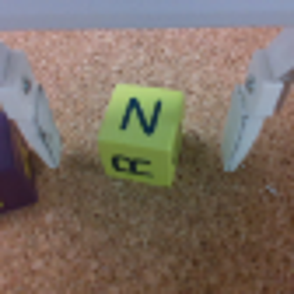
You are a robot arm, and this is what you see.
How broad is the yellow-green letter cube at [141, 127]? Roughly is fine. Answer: 4 cm
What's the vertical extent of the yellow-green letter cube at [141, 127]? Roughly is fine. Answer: 4 cm
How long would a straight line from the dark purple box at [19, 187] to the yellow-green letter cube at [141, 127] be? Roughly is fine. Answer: 6 cm
